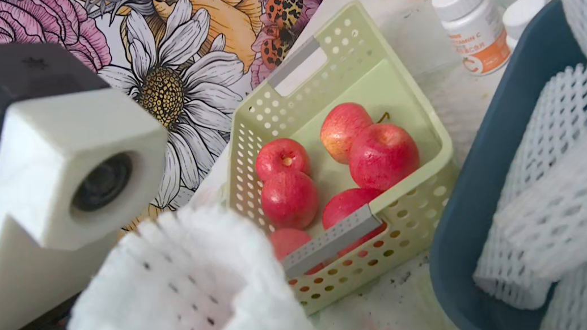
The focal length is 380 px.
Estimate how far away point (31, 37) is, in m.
0.555
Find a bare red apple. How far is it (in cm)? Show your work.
Location: (282, 155)
Edges: (256, 162), (307, 155)
Apparent size = sqrt((307 - 256)**2 + (162 - 155)**2) = 51 px
Physical size ~ 5.9 cm
Distance from the camera = focal length * physical size / apparent size = 380 * 5.9 / 51 = 44.0 cm
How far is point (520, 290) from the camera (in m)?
0.209
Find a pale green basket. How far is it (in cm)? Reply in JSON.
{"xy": [362, 75], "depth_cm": 49.2}
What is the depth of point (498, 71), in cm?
35.2
